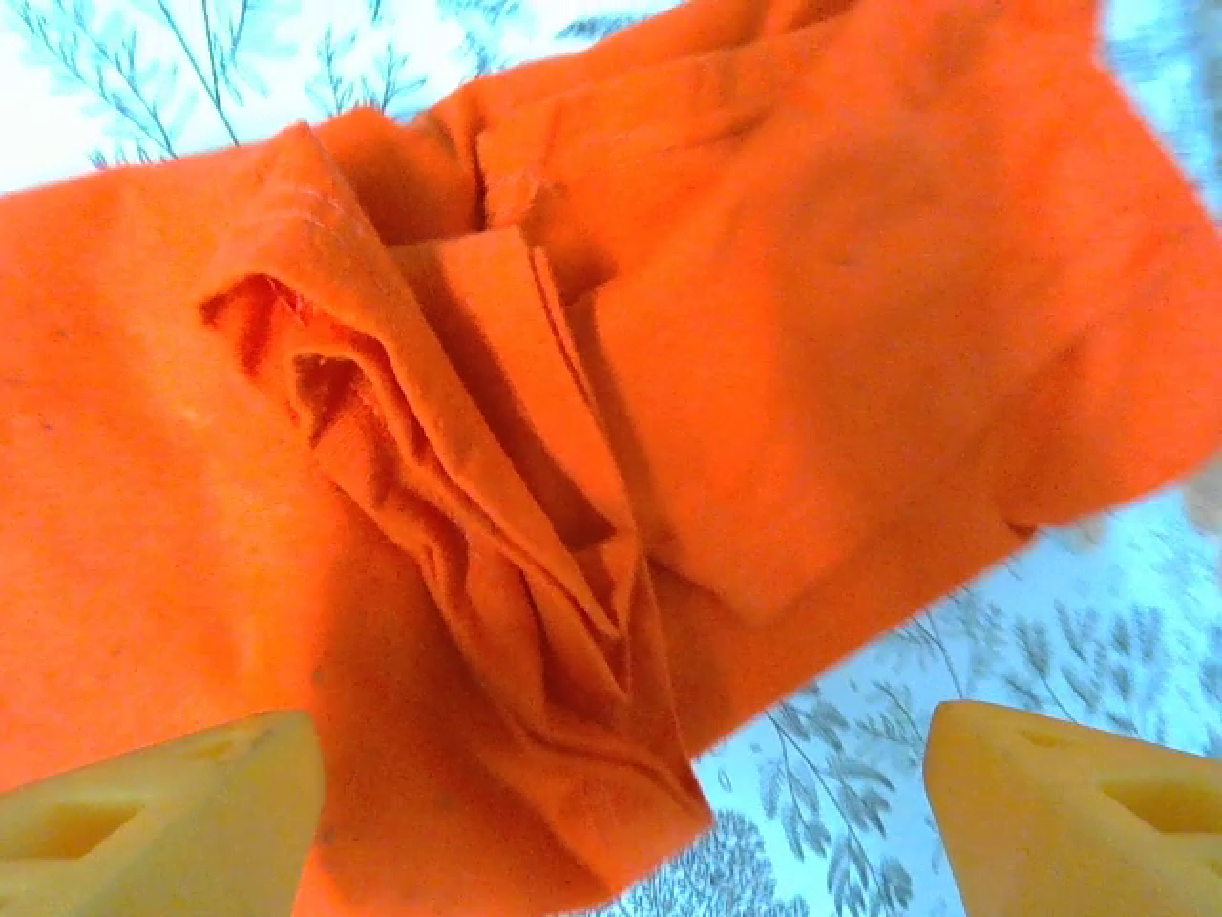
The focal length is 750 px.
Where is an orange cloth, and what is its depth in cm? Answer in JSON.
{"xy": [510, 430], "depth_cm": 13.9}
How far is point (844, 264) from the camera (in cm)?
17.2
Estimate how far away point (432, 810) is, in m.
0.131
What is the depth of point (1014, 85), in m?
0.192
